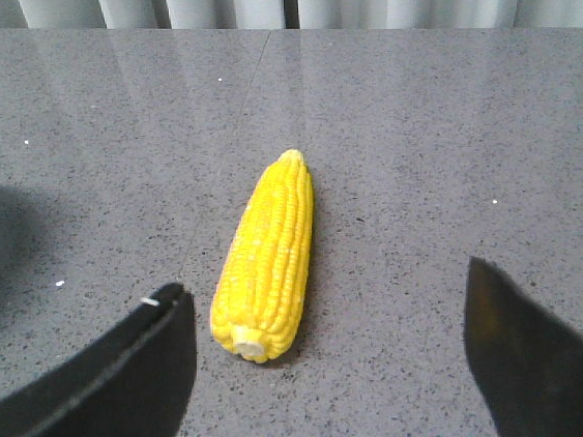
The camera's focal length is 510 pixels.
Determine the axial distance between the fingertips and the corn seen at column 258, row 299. 13.5 cm
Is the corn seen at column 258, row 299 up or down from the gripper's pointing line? down
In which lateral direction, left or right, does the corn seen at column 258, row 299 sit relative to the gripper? left
